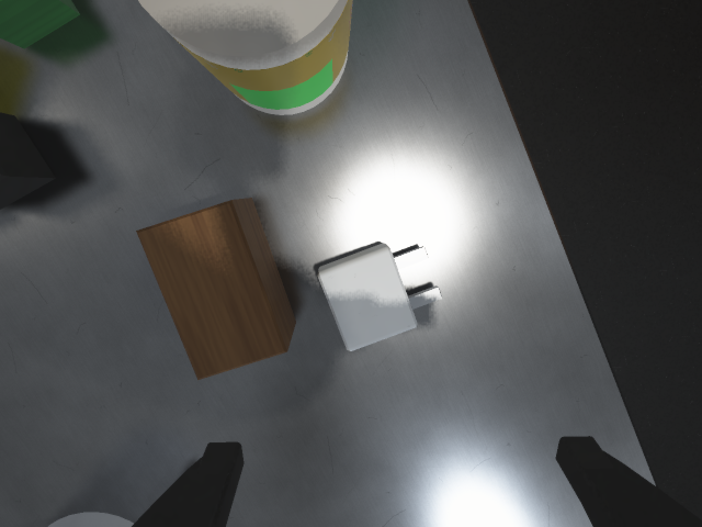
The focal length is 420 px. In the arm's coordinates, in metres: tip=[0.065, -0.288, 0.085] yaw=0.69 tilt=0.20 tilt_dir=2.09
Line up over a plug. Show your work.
Plug: pixel (373, 294)
Where the gripper would land: (367, 318)
Gap right in the picture: about 0.004 m
Gap up in the picture: about 0.012 m
Picture right, in the arm's axes = (cos(yaw), sin(yaw)) = (cos(0.69), sin(0.69)) = (0.771, 0.637)
Picture up, in the arm's axes = (-sin(yaw), cos(yaw)) = (-0.637, 0.771)
Move = gap right * picture right + gap up * picture up = 0.004 * (0.771, 0.637) + 0.012 * (-0.637, 0.771) = (-0.005, 0.012) m
Target = tip + move = (0.065, -0.288) + (-0.005, 0.012) = (0.060, -0.276) m
Length of the move = sqrt((-0.005)^2 + 0.012^2) = 0.013 m
Lined up to begin with (within 0.02 m)? 0.013 < 0.02, so yes
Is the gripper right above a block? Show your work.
Block: pixel (221, 286)
Where the gripper would land: (367, 318)
Gap right in the picture: about -0.062 m
Gap up in the picture: about 0.024 m
Picture right, in the arm's axes = (cos(yaw), sin(yaw)) = (cos(0.69), sin(0.69)) = (0.771, 0.637)
Picture up, in the arm's axes = (-sin(yaw), cos(yaw)) = (-0.637, 0.771)
Move = gap right * picture right + gap up * picture up = -0.062 * (0.771, 0.637) + 0.024 * (-0.637, 0.771) = (-0.063, -0.021) m
Target = tip + move = (0.065, -0.288) + (-0.063, -0.021) = (0.002, -0.309) m
Length of the move = sqrt((-0.063)^2 + (-0.021)^2) = 0.066 m
Lined up (within 0.02 m)? 0.066 >= 0.02, so no
